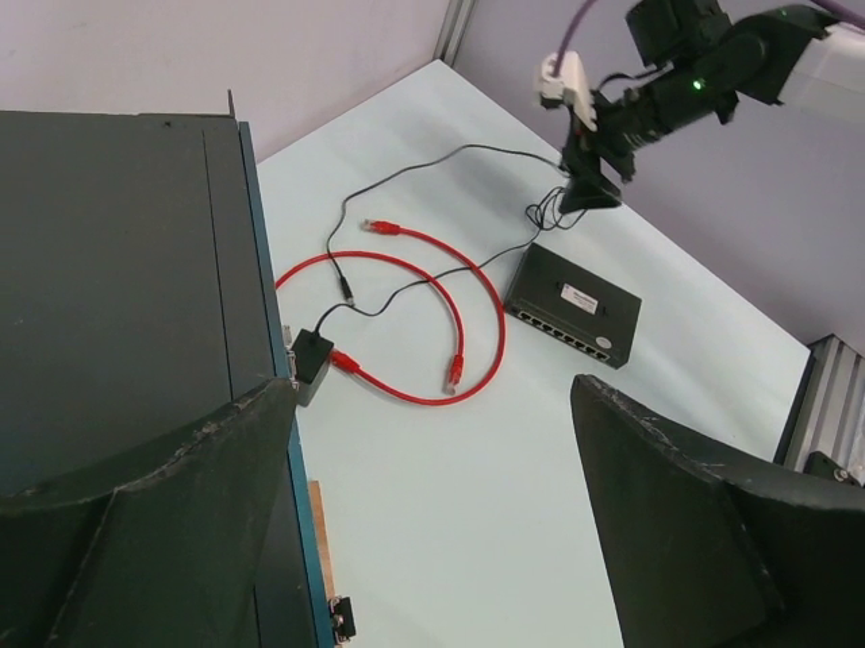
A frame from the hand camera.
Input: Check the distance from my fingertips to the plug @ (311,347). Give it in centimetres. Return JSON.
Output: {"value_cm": 33.0}
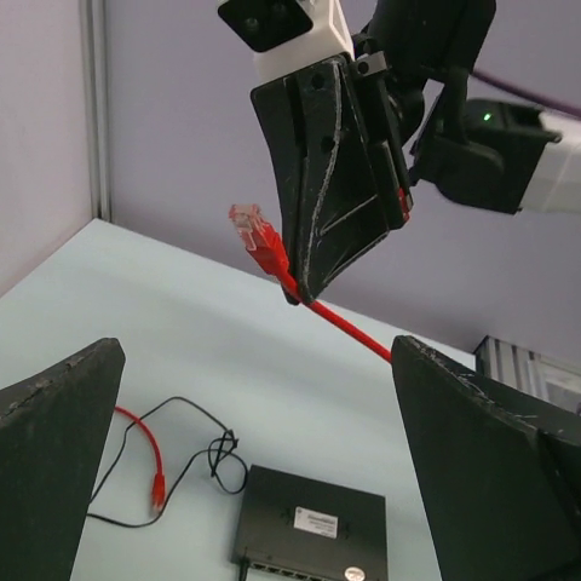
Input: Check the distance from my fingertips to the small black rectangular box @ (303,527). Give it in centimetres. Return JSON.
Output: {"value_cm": 41.5}
